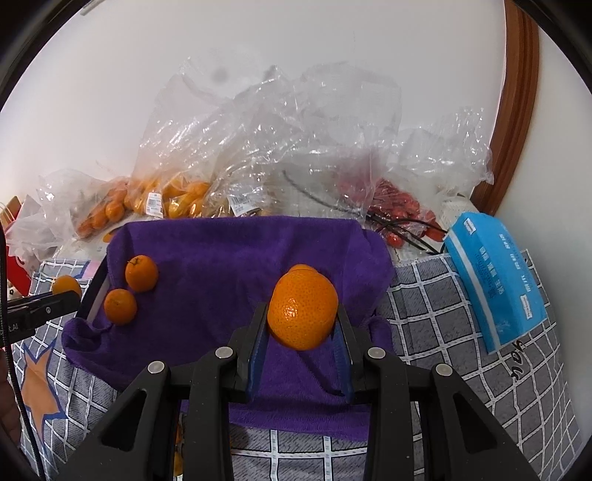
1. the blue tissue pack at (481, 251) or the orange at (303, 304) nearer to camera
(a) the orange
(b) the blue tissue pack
(a)
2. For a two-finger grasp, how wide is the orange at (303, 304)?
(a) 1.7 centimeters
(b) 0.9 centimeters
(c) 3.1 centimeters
(c)
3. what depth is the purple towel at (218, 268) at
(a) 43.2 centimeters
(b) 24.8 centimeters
(b)
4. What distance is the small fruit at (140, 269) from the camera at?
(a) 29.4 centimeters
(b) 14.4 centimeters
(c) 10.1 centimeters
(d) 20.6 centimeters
(d)
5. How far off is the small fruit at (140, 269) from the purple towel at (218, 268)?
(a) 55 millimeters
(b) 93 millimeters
(b)
